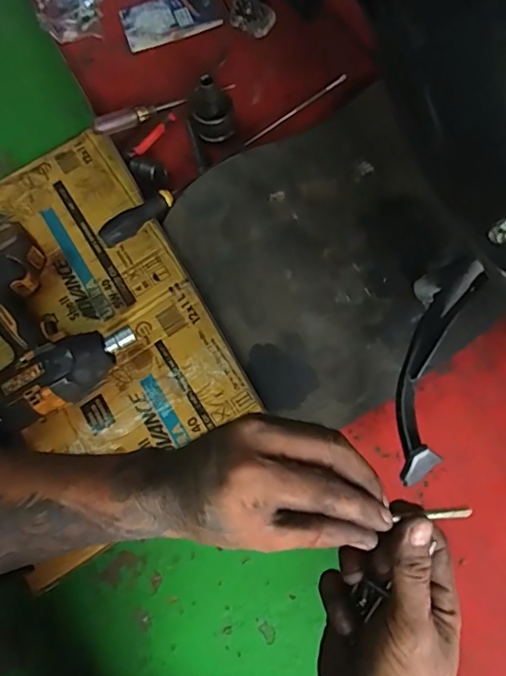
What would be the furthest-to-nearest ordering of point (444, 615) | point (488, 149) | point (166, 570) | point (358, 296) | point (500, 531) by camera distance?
point (166, 570) → point (358, 296) → point (500, 531) → point (444, 615) → point (488, 149)

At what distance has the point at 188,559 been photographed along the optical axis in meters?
0.614

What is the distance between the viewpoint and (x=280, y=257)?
1.811 feet

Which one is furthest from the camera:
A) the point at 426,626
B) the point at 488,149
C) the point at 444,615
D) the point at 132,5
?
the point at 132,5

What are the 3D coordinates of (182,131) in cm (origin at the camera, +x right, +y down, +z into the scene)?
(-9.4, -27.4, 67.6)

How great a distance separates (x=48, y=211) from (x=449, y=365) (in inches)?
25.57

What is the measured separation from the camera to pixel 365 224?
58.9 cm

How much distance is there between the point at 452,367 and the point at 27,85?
1044 mm

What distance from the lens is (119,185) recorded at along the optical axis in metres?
0.821

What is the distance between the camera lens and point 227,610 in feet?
1.933

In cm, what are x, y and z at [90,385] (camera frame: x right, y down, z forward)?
(-21.4, 6.2, 67.0)

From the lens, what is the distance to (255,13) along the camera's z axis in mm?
436

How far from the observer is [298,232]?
0.570 m

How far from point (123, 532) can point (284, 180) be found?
1.398 feet

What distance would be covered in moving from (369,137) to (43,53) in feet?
2.762

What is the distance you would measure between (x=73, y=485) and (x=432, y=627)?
0.226m

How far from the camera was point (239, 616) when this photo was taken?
0.586m

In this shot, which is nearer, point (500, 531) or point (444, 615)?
point (444, 615)

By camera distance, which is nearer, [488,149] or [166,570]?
[488,149]

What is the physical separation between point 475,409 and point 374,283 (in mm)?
167

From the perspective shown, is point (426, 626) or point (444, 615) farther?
point (444, 615)

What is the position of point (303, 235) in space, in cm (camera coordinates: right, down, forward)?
(5.7, -11.5, 57.1)

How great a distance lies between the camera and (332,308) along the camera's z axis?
1.769 feet
